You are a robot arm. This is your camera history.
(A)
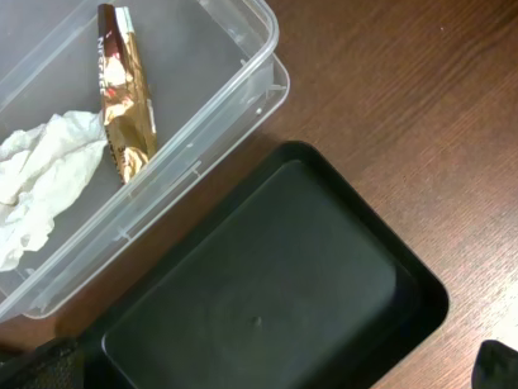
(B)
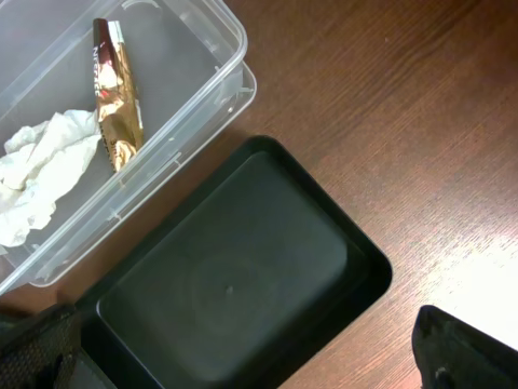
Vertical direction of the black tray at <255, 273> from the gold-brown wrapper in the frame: down
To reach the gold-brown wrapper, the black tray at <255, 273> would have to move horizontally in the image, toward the left.
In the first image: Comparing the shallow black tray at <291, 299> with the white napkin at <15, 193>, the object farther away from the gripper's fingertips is the white napkin.
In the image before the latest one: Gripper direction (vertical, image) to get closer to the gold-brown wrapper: up.
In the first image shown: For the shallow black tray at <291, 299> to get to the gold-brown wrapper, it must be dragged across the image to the left.
